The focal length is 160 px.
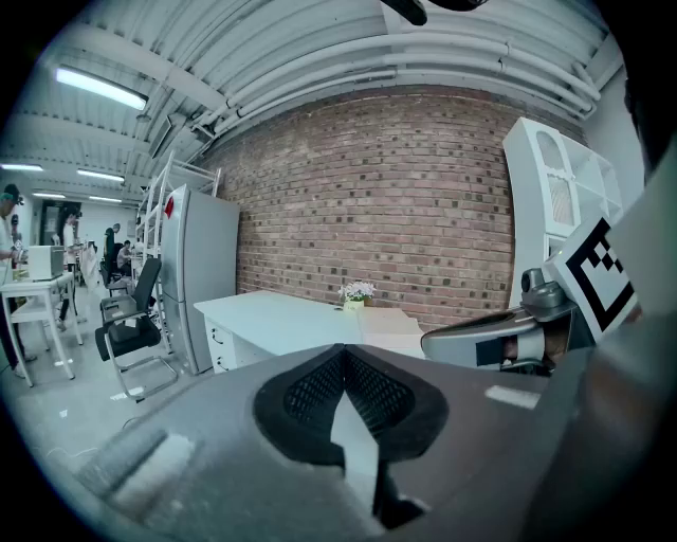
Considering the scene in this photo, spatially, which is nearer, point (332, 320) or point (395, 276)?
point (332, 320)

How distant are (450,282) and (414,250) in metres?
0.286

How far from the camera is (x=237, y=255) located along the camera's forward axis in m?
1.416

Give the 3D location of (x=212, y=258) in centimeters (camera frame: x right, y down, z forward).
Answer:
(-104.7, -7.8, 109.7)

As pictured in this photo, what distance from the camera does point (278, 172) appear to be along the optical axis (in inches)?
47.78

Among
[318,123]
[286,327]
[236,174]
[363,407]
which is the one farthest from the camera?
[236,174]

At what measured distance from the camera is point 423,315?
0.885 meters

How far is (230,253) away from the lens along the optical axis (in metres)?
1.268

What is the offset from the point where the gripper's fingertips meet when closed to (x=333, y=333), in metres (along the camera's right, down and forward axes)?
(-0.037, 0.227, 0.544)

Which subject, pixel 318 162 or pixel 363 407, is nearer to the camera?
pixel 363 407

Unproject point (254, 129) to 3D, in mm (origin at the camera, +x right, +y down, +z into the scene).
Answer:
(-986, -1590, 1351)

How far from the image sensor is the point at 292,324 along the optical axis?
71.1 cm

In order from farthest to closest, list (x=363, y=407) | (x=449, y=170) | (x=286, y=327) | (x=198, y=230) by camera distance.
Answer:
(x=198, y=230), (x=449, y=170), (x=286, y=327), (x=363, y=407)

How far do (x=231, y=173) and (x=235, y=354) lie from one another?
1865mm

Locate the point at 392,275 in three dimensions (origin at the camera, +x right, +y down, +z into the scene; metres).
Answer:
(0.318, 0.045, 0.942)

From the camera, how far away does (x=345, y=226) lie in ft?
3.384

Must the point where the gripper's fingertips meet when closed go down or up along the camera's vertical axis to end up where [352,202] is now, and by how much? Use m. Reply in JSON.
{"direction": "up", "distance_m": 0.488}

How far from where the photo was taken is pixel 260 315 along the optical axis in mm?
766

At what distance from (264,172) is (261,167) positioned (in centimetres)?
8.5

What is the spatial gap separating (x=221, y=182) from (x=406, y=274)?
7.249 ft

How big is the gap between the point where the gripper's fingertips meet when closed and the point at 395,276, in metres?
0.888

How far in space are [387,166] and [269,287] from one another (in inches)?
50.39

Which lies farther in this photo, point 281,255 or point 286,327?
point 281,255

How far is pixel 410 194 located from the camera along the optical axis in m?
0.883

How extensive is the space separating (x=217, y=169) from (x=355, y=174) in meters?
1.683

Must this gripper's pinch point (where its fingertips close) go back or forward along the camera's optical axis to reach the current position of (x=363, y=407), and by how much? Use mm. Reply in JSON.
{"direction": "back", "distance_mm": 29}

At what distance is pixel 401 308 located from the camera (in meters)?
0.929
